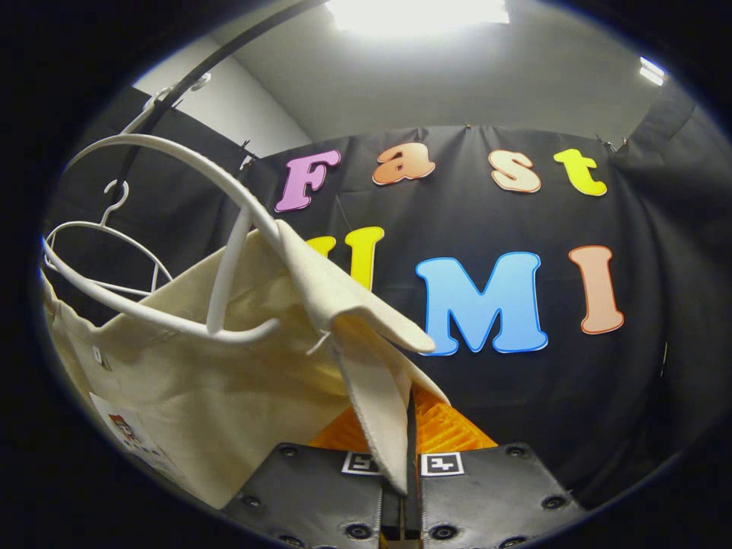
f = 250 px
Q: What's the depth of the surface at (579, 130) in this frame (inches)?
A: 51.3 inches
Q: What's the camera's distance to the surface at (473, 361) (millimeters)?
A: 518 millimeters
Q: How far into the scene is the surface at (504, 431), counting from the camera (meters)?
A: 0.421 meters
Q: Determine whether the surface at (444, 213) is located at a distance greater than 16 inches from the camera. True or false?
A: true
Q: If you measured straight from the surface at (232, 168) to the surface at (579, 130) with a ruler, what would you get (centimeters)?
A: 302.9 centimeters
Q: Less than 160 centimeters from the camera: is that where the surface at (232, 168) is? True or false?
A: true
